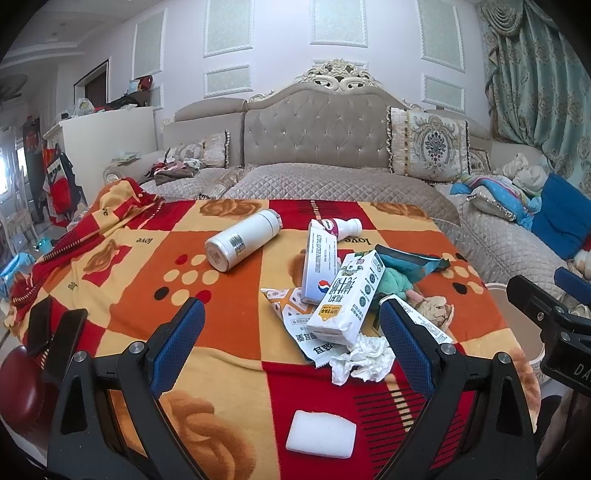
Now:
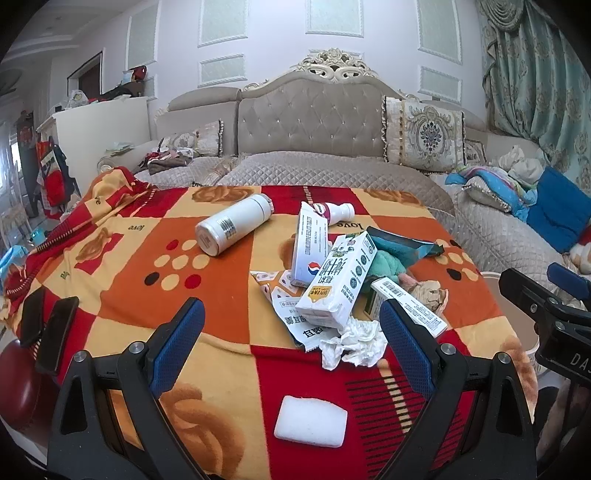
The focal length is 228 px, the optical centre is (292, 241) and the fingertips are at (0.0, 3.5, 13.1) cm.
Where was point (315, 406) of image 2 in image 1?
[325, 420]
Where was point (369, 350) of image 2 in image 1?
[377, 366]
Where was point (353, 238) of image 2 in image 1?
[362, 257]
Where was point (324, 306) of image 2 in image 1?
[335, 325]
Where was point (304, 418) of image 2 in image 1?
[315, 431]
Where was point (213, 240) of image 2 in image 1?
[223, 257]
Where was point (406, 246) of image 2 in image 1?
[413, 263]
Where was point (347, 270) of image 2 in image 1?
[356, 289]
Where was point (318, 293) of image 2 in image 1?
[329, 312]
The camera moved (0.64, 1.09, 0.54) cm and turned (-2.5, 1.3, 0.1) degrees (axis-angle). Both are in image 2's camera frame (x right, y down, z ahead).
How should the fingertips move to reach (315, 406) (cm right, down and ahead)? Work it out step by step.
In image 1: (325, 420)
Lens distortion: too large to triangulate
Estimated depth ≈ 15.6 cm
Right of the camera ≈ 1.9 cm
Down from the camera ≈ 14.1 cm
Offset = (right, down, depth) - fingertips = (1.9, 14.1, 15.6) - (0.0, 3.5, 13.1) = (1.9, 10.6, 2.5) cm
Between the fingers? no
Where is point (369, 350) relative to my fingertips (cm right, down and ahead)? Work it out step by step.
In image 1: (377, 366)
Lens distortion: too large to triangulate
Estimated depth ≈ 20.6 cm
Right of the camera ≈ 7.9 cm
Down from the camera ≈ 11.2 cm
Offset = (right, down, depth) - fingertips = (7.9, 11.2, 20.6) - (0.0, 3.5, 13.1) = (7.9, 7.7, 7.5) cm
Between the fingers? no
